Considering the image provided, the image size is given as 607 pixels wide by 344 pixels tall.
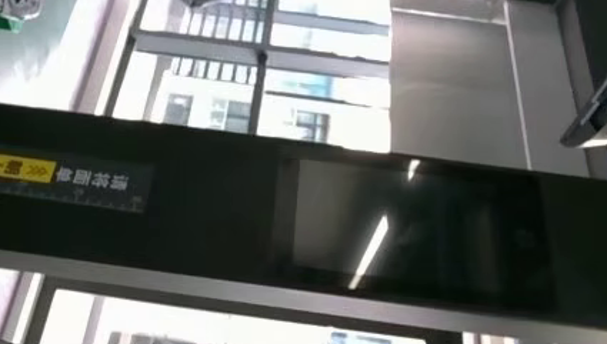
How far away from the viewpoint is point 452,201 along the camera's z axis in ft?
1.903

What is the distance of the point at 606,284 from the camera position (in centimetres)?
55.6

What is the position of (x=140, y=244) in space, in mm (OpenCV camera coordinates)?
(-141, 63, 516)

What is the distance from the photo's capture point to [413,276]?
1.762 ft

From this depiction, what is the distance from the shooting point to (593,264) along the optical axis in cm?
56.5

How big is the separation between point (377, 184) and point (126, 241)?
0.233m

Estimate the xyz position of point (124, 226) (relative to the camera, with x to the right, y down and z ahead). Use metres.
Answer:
(-0.157, 0.047, 0.523)

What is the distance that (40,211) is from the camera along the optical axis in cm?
51.9

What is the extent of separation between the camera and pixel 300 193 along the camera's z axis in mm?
563

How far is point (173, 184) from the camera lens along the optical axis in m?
0.551

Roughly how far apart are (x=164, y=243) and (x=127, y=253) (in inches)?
1.30

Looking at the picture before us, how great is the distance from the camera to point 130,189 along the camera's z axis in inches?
21.37

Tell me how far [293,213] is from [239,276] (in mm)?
78

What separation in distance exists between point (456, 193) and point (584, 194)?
121mm

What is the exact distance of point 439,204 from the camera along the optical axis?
577 mm

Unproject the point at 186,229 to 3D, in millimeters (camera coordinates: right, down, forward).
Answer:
(-103, 50, 529)
